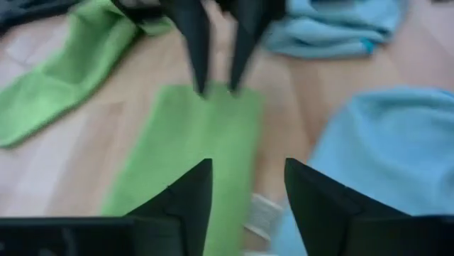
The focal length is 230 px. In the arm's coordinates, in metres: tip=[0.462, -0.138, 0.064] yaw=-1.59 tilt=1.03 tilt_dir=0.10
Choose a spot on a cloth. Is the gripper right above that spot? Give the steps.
Cloth: pixel (330, 28)
Going straight down, the gripper lands at: (261, 215)
Error right in the image ≈ 0.083 m
Error up in the image ≈ 0.162 m
Image right, in the arm's axes = (cos(yaw), sin(yaw)) = (cos(-1.59), sin(-1.59)) = (-0.019, -1.000)
Image up, in the arm's axes = (-sin(yaw), cos(yaw)) = (1.000, -0.019)
Move = error right × image right + error up × image up = 0.083 × (-0.019, -1.000) + 0.162 × (1.000, -0.019) = (0.160, -0.086) m
New position = tip + move = (0.462, -0.138) + (0.160, -0.086) = (0.622, -0.224) m
Distance to move = √(0.160² + (-0.086)²) = 0.182 m
Lined up (within 0.02 m)? 0.182 ≥ 0.02, so no
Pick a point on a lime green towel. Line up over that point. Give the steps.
Lime green towel: pixel (197, 129)
Going straight down, the gripper lands at: (261, 215)
Error right in the image ≈ -0.054 m
Error up in the image ≈ 0.084 m
Image right, in the arm's axes = (cos(yaw), sin(yaw)) = (cos(-1.59), sin(-1.59)) = (-0.019, -1.000)
Image up, in the arm's axes = (-sin(yaw), cos(yaw)) = (1.000, -0.019)
Move = error right × image right + error up × image up = -0.054 × (-0.019, -1.000) + 0.084 × (1.000, -0.019) = (0.085, 0.052) m
New position = tip + move = (0.462, -0.138) + (0.085, 0.052) = (0.547, -0.086) m
Distance to move = √(0.085² + 0.052²) = 0.100 m
Lined up to begin with (within 0.02 m)? 0.100 ≥ 0.02, so no
